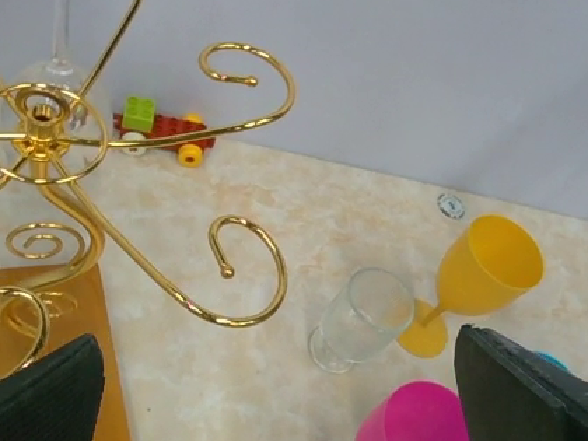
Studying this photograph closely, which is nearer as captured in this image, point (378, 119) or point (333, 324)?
point (333, 324)

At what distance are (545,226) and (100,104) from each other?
0.629 meters

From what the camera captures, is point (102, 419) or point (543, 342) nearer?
point (102, 419)

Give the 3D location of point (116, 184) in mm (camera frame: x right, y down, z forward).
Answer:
(-193, -39, 660)

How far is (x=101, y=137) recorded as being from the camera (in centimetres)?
28.3

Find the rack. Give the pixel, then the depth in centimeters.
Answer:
(41, 118), 26.5 centimeters

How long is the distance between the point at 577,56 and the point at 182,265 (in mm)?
493

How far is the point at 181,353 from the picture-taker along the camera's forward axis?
1.875ft

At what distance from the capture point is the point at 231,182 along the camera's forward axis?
718 mm

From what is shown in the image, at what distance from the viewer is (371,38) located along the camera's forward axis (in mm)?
660

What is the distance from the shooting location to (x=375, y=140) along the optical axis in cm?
78.2

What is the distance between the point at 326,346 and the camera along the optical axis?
591 mm

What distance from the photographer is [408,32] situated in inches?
25.89

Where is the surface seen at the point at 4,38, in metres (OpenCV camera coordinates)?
(-0.300, -0.188, 0.635)

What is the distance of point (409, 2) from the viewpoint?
627mm

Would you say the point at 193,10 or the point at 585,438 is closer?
the point at 585,438

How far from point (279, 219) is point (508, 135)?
1.046 feet

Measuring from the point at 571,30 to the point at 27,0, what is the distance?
0.562 metres
